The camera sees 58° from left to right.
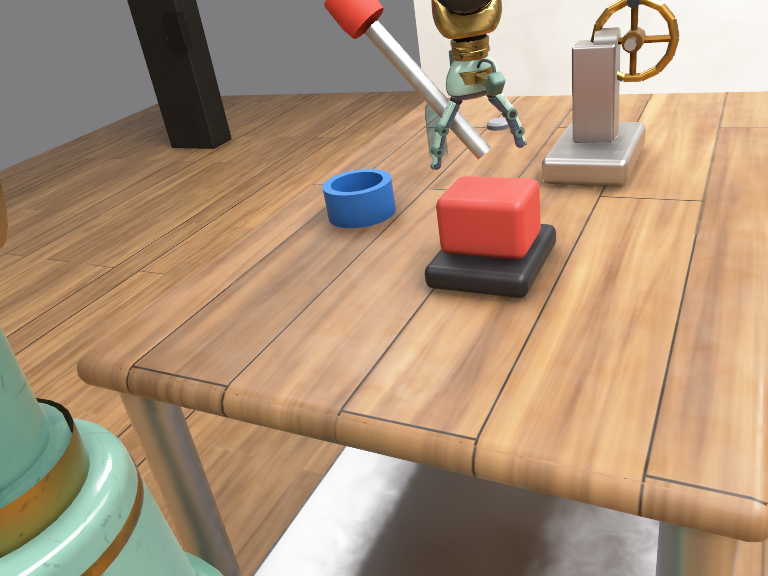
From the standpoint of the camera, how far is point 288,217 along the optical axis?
104.0 cm

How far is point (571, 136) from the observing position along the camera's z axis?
1.055 m

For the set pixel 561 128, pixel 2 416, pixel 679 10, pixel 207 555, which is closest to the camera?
pixel 2 416

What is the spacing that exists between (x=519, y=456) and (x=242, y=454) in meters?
1.307

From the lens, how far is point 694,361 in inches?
24.11

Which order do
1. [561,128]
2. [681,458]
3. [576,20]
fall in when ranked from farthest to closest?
[576,20], [561,128], [681,458]

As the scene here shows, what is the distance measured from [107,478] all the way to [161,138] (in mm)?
4473

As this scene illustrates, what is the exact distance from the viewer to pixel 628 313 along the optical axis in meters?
0.692

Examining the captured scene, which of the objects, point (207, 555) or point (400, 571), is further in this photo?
point (400, 571)

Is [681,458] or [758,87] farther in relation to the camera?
[758,87]

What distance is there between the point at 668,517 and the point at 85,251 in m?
2.990

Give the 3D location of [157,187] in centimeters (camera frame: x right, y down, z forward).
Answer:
(-121.1, -53.7, 368.6)

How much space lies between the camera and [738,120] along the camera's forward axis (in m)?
1.127

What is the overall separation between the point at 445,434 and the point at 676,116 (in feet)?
2.842

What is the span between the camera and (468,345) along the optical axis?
26.90 inches

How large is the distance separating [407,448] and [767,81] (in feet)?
11.263

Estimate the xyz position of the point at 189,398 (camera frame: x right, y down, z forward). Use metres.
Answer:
(-0.197, 0.112, 0.697)

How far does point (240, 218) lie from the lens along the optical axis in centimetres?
312.7

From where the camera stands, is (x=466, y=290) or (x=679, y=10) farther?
(x=679, y=10)

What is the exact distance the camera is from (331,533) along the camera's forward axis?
1.052 meters

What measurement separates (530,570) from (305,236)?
55.6cm

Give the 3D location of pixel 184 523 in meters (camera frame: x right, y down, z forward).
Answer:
(-0.257, 0.303, 0.887)

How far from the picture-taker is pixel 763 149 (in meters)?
1.007
